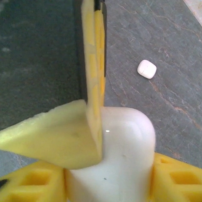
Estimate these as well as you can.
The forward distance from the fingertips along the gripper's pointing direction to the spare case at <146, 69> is 326 mm.
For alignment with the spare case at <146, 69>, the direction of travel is right.
